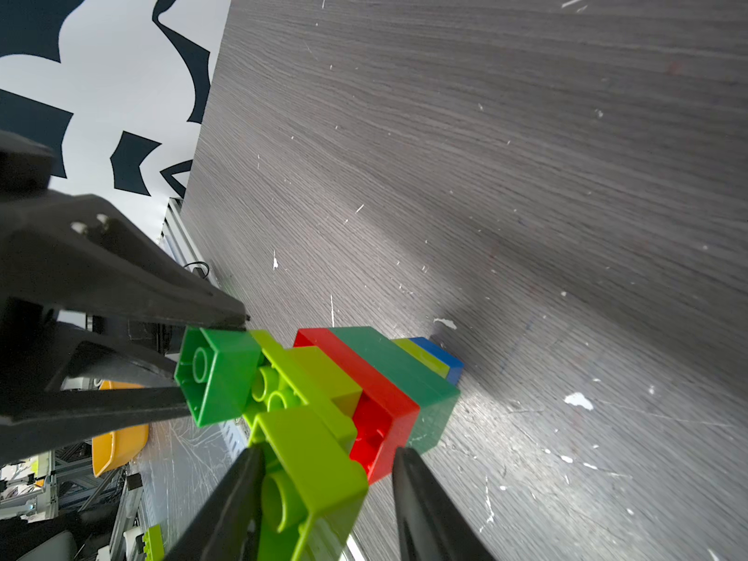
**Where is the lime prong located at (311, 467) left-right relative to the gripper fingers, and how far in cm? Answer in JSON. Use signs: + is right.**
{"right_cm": -0.7}

